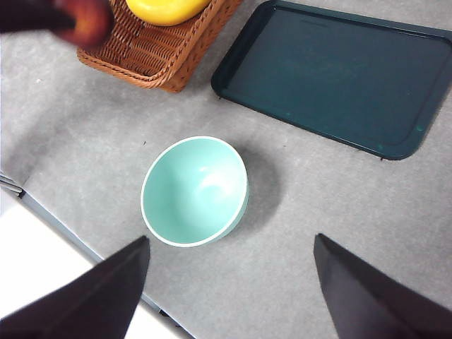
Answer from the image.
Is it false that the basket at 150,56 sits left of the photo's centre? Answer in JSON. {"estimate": "no"}
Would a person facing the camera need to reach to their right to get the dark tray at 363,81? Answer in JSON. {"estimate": "no"}
